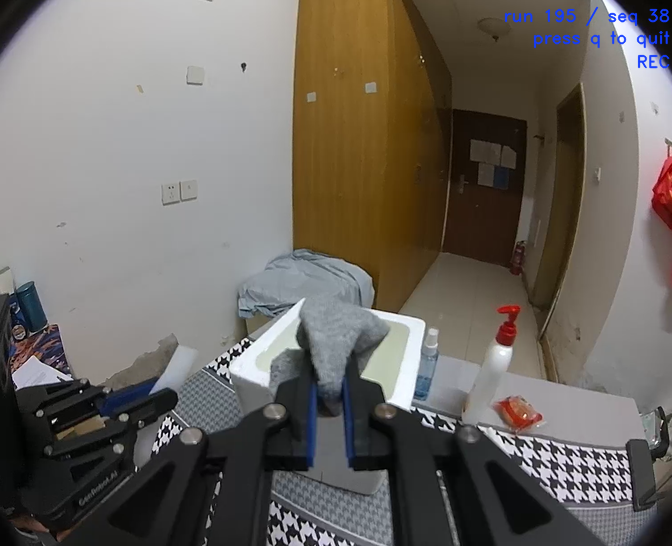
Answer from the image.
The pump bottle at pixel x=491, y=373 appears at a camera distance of 30.1 centimeters.
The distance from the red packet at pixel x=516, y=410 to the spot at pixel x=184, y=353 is 46.4 centimeters.
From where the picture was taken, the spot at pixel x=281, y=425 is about 6.9 centimeters away.
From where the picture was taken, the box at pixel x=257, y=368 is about 24.4 centimeters away.
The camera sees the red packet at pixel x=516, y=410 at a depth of 32.8 centimeters.
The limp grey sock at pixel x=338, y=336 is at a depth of 10.0 centimeters.
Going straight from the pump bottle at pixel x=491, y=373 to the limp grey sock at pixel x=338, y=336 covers 30.6 centimeters.
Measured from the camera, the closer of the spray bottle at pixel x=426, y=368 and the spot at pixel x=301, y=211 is the spray bottle at pixel x=426, y=368.
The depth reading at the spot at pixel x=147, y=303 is 92.8 centimeters.
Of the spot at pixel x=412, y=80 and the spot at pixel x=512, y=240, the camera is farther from the spot at pixel x=512, y=240.
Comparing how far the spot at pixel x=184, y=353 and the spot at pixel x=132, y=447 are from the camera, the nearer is the spot at pixel x=132, y=447.
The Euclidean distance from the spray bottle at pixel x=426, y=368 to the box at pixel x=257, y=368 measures 26.3 centimeters.
